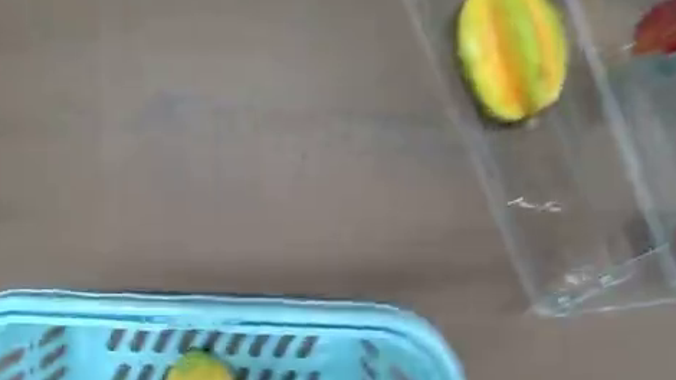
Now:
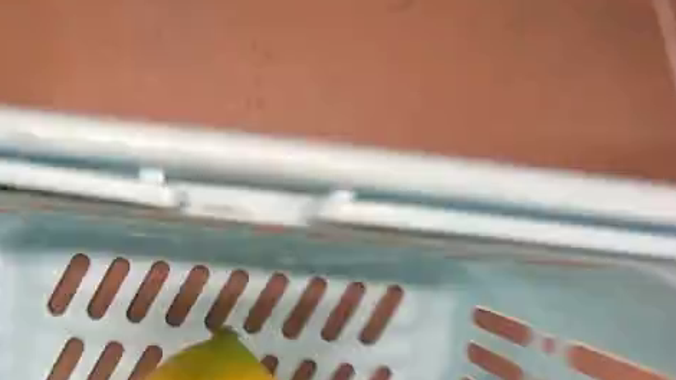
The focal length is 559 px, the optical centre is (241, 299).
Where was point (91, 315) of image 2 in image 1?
[132, 351]
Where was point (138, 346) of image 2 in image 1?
[163, 366]
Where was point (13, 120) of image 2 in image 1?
[97, 305]
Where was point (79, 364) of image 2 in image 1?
[128, 379]
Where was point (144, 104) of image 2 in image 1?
[155, 223]
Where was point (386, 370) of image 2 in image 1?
[316, 373]
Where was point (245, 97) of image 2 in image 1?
[215, 214]
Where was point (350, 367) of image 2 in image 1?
[293, 372]
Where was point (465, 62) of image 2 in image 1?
[348, 183]
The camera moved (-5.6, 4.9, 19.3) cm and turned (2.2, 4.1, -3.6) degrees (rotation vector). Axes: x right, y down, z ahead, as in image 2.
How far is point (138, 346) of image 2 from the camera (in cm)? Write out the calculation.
Match in image 1: (163, 366)
Lens distortion: small
Without the rotation = (163, 366) rotated by (-2.2, -4.1, 3.6) degrees = (116, 382)
Disparity in y = 382 - 346 = 36 px
Pixels from centre = 382 - 299 = 83 px
Depth = (focal length * move down - pixels from centre * move ahead) / disparity = (559 * 4.9 - 83 * 19.3) / 36 = (2739.1 - 1601.9) / 36 = 1137.2 / 36 = 31.6 cm
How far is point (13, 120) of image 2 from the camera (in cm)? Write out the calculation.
Match in image 1: (97, 305)
Lens distortion: small
Without the rotation = (97, 305) rotated by (-2.2, -4.1, 3.6) degrees = (53, 316)
Disparity in y = 316 - 120 = 196 px
Pixels from centre = 316 - 299 = 17 px
Depth = (focal length * move down - pixels from centre * move ahead) / disparity = (559 * 4.9 - 17 * 19.3) / 196 = (2739.1 - 328.1) / 196 = 2411 / 196 = 12.3 cm
